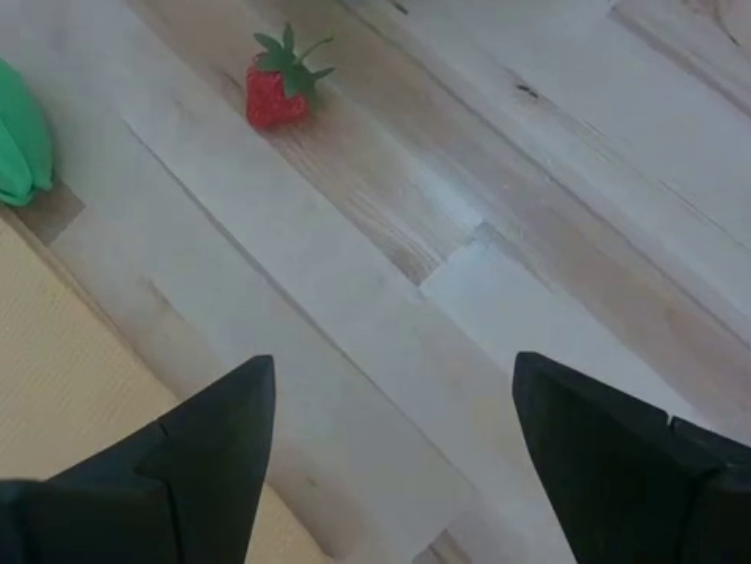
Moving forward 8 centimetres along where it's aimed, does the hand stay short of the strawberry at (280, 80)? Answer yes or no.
Yes.
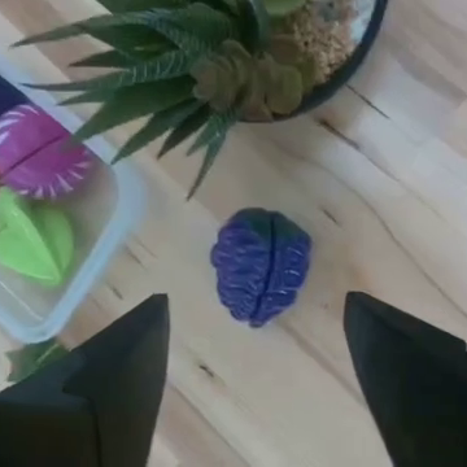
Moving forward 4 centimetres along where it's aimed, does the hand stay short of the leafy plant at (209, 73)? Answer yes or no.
Yes.
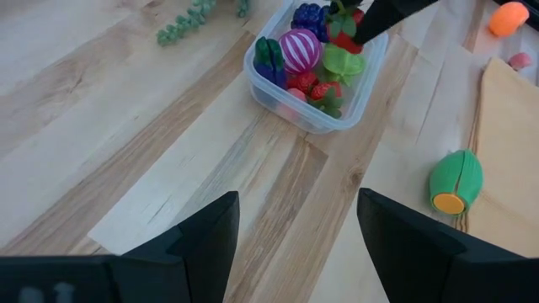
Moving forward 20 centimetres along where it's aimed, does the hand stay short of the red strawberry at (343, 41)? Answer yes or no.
No.
